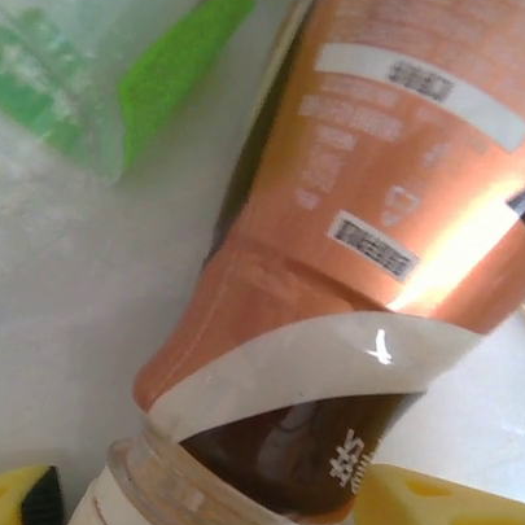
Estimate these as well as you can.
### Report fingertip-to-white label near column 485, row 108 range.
7.4 centimeters

